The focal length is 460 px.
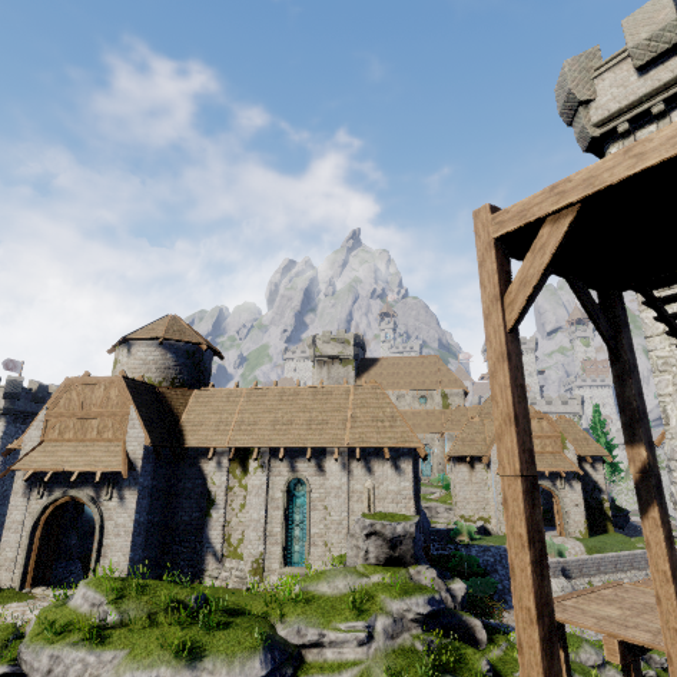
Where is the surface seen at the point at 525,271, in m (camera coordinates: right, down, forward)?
(2.15, -0.78, 5.21)

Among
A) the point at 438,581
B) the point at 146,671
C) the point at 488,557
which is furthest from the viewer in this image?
the point at 488,557

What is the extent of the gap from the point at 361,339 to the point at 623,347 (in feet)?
197

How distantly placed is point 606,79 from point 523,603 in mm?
16654

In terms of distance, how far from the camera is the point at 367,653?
14.5 meters

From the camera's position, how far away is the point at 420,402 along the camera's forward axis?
63554mm

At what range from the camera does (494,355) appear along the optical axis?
532 centimetres

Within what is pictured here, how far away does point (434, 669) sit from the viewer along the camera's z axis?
48.5ft

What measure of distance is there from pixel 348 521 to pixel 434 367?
46.8 m

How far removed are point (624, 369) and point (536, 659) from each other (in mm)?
4270

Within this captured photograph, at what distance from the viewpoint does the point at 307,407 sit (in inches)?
940

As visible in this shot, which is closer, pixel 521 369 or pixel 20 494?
pixel 521 369

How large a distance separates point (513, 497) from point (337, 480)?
58.0 feet

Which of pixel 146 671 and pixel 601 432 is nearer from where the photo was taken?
pixel 146 671

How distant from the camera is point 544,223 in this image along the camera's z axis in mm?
5097

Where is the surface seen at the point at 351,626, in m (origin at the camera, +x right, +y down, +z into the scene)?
(0.40, 8.89, 14.76)

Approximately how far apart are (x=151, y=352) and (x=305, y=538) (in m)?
13.0

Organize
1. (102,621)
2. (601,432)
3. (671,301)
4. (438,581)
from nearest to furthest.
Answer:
(671,301) < (102,621) < (438,581) < (601,432)

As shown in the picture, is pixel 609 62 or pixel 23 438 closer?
pixel 609 62

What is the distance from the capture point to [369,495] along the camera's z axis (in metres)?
21.5

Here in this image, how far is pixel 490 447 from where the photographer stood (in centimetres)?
3884

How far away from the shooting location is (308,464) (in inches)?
881

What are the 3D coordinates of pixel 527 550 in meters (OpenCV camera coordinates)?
(1.88, 2.10, 4.71)
